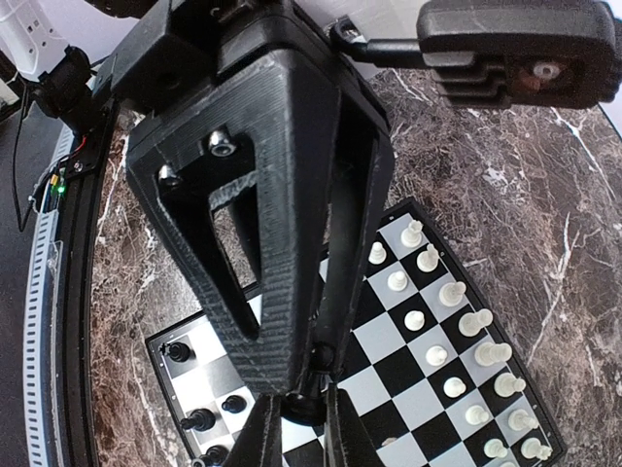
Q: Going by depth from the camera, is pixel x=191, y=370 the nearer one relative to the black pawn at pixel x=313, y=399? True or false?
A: False.
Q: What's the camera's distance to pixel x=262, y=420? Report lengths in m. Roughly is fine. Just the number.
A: 0.07
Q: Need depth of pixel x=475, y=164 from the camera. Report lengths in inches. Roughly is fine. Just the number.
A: 12
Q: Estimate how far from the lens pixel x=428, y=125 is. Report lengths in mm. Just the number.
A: 343
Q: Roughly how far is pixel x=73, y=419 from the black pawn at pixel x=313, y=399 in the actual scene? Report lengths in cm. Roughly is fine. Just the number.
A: 35
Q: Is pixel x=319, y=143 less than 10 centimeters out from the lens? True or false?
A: True.
